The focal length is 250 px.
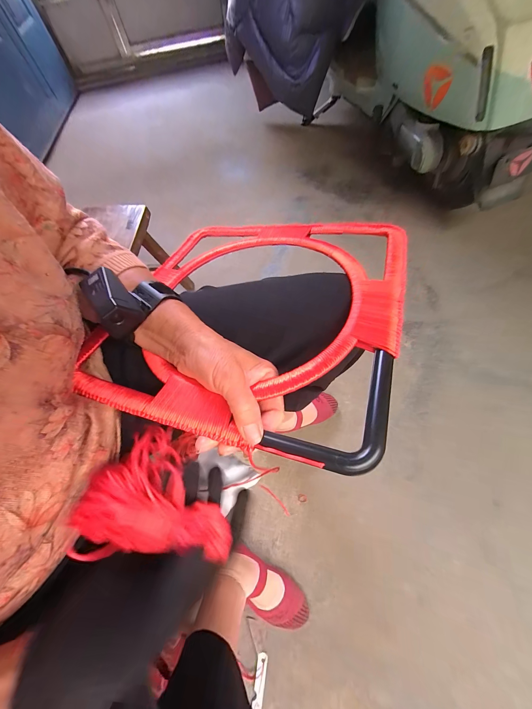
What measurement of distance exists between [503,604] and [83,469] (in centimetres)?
83.4

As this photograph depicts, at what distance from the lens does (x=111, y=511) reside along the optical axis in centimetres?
19.1

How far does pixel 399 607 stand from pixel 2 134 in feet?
2.993

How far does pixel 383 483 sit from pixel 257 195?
141.5cm

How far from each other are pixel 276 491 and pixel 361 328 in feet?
1.831

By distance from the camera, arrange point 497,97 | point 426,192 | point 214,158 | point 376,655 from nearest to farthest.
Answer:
point 376,655
point 497,97
point 426,192
point 214,158

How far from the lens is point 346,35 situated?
0.907 metres

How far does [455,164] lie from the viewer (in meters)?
0.811

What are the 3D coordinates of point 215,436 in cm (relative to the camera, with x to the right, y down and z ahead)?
(-4.3, 6.9, 21.5)

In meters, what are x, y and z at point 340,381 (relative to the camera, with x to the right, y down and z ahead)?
(0.217, 0.079, 0.745)

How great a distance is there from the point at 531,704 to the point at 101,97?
10.246 ft

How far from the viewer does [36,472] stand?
18.5 centimetres

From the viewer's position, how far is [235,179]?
1.381 metres

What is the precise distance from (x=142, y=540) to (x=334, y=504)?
0.565 meters

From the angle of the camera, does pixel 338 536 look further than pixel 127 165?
No

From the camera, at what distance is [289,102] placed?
3.943ft

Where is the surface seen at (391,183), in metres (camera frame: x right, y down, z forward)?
(0.541, -0.737, 1.097)

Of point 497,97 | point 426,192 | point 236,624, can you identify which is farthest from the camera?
point 426,192

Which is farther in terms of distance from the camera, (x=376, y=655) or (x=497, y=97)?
(x=497, y=97)

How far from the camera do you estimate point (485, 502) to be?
609 mm

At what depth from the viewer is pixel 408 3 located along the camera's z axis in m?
0.602

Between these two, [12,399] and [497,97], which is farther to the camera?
[497,97]

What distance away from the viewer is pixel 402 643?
0.502 meters
